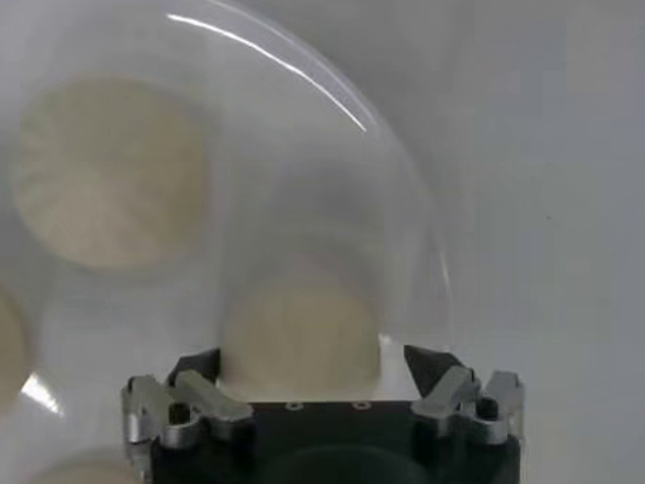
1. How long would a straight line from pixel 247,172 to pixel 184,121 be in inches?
Approx. 1.4 inches.
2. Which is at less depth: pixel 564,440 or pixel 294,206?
Pixel 294,206.
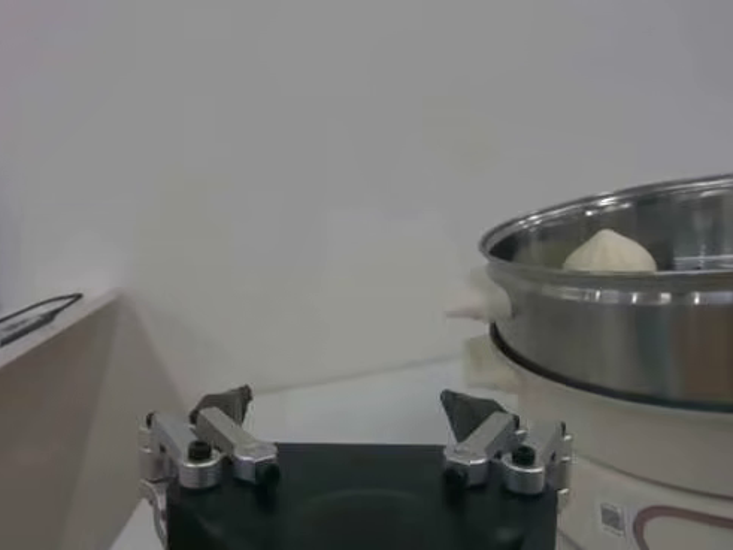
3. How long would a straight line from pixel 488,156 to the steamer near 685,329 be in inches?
Approx. 17.5 inches.
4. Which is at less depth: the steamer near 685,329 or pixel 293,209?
The steamer near 685,329.
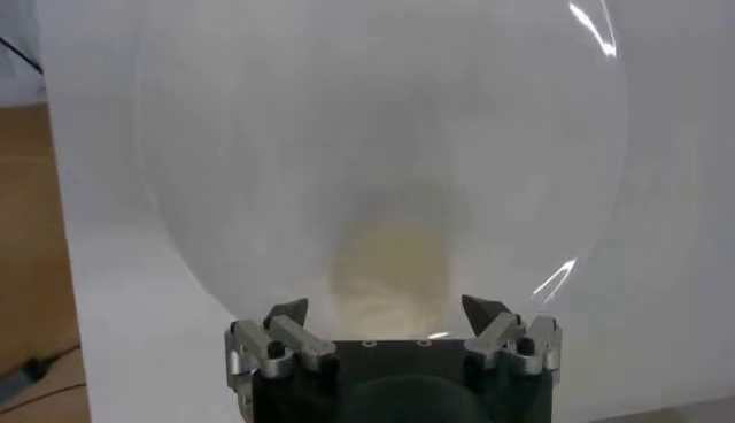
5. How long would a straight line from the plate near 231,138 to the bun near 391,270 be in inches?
Approx. 5.3 inches.
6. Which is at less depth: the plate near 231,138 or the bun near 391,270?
The plate.
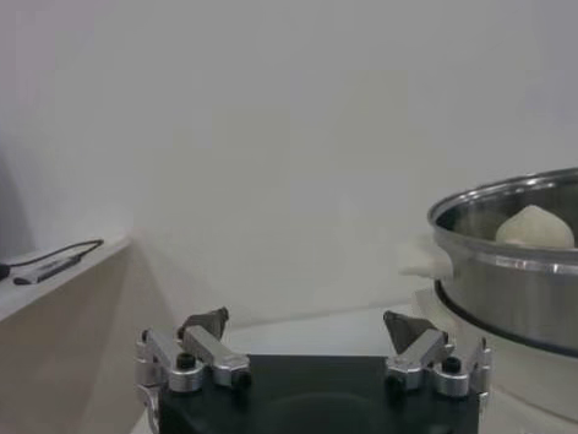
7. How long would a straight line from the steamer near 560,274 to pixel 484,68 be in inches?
Approx. 18.6 inches.
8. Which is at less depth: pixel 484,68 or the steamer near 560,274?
The steamer near 560,274.
